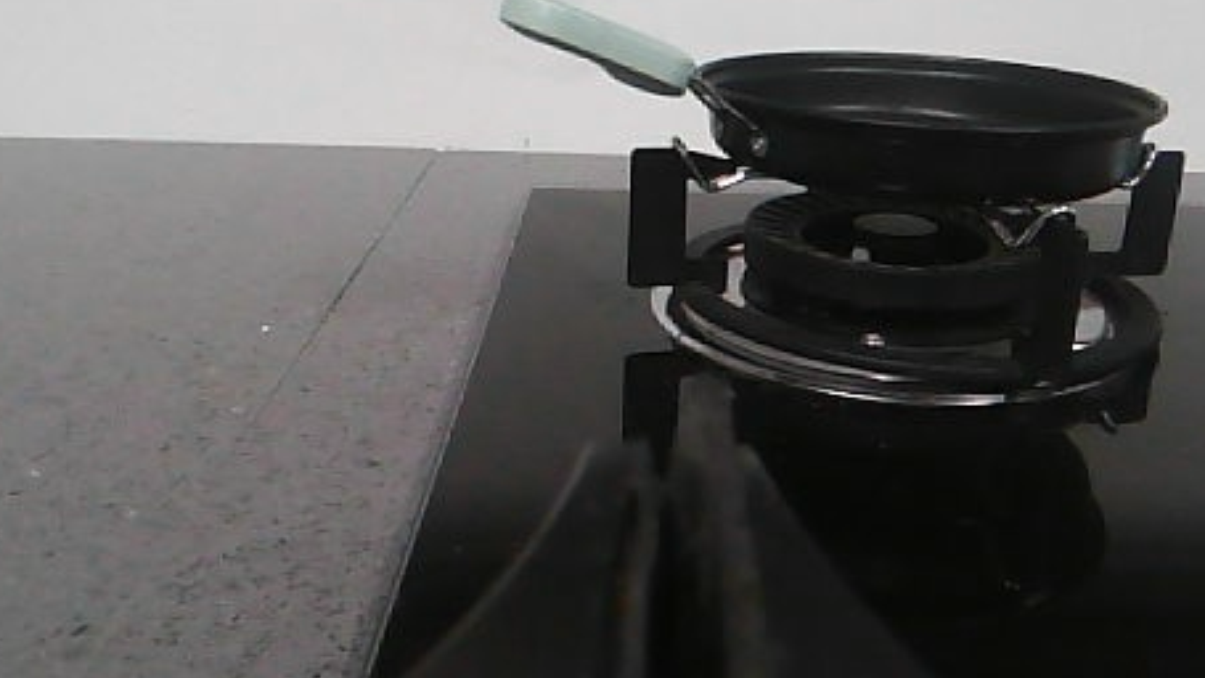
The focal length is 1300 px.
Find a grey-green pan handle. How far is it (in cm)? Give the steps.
Location: (655, 67)
Endpoints: (505, 3), (690, 82)
Span in pixels = √((690 − 505)² + (82 − 3)²) = 201 px
True span ≈ 6.1 cm
Depth = focal length × true span ÷ span in pixels = 1300 × 6.1 ÷ 201 = 39.5 cm
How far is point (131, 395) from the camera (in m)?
0.41
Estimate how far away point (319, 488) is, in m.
0.35
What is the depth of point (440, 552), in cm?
32.2
